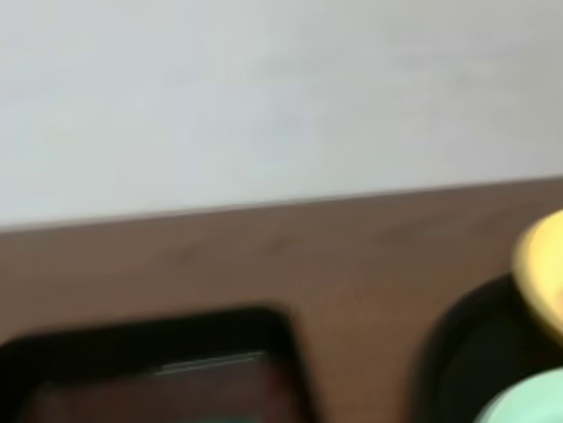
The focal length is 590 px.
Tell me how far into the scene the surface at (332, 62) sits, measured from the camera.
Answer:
0.587m
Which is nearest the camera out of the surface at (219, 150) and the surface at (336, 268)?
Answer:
the surface at (336, 268)
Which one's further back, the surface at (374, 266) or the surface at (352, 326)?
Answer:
the surface at (374, 266)
